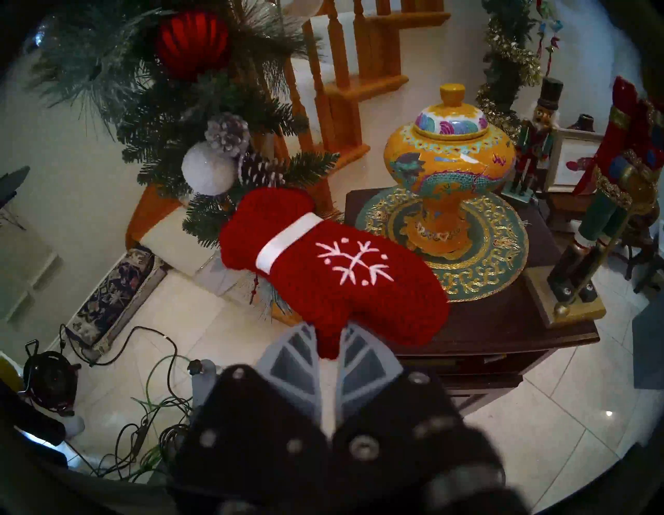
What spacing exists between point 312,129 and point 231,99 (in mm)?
686

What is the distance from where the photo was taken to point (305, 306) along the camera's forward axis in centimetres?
10.6

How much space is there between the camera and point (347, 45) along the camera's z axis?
73.3 centimetres

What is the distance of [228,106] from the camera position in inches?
9.29

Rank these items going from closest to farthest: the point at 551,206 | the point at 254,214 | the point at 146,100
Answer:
the point at 254,214 → the point at 146,100 → the point at 551,206

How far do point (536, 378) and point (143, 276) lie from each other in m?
1.922

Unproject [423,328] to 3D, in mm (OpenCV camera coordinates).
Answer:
(42, 32, 107)

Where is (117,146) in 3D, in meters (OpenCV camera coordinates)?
(-1.170, -0.606, 1.208)

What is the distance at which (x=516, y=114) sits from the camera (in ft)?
2.536

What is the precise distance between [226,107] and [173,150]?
0.406 feet

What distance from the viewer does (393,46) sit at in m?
0.699

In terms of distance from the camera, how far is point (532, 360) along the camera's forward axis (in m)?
0.344

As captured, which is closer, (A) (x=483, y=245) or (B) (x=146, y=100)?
(B) (x=146, y=100)

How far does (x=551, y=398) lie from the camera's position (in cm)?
69.6

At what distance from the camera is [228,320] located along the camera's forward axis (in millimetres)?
1166

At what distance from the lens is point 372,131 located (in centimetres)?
86.7

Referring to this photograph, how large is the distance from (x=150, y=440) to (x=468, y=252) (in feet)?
4.124

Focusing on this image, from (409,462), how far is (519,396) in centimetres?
104.1

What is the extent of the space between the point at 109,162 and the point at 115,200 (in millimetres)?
228

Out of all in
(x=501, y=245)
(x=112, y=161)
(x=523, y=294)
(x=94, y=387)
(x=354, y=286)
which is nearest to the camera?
(x=354, y=286)

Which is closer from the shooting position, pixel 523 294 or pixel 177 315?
pixel 523 294

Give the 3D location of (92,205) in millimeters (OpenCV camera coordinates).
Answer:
(-1306, -274, 1195)
